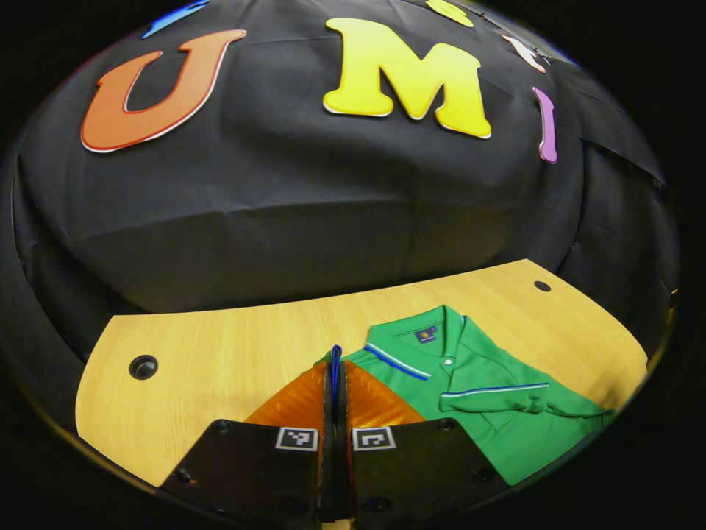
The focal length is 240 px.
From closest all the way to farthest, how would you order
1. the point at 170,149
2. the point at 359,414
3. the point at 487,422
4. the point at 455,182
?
the point at 359,414 → the point at 487,422 → the point at 170,149 → the point at 455,182

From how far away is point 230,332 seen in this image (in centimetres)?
30.6

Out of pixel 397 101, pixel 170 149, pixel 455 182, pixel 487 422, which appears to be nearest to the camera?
pixel 487 422

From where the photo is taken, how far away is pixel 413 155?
0.340 m

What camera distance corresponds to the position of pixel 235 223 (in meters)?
0.301

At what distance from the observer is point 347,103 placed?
0.275 m

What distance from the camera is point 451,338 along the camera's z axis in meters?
0.305

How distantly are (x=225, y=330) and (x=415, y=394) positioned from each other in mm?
287

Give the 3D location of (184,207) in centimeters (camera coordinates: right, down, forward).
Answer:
(-23.9, -9.6, 26.3)

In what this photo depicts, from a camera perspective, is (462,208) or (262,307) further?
(462,208)

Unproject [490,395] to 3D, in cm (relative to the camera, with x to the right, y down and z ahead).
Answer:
(16.6, 17.3, 20.1)

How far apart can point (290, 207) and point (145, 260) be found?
26.0 cm

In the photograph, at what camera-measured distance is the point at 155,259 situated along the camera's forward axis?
27.3 centimetres

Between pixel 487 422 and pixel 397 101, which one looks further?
pixel 397 101

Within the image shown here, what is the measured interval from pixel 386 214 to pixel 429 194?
0.303 feet

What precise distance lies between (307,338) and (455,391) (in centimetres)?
21.4

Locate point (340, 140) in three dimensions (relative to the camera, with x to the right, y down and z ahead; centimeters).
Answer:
(-1.6, -20.7, 29.8)

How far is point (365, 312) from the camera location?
37.5cm

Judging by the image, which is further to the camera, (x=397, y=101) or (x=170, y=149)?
(x=397, y=101)

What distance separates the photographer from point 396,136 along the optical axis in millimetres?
318

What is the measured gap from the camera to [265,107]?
24.4cm

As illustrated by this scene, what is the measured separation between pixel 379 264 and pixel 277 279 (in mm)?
181

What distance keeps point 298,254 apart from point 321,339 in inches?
5.95
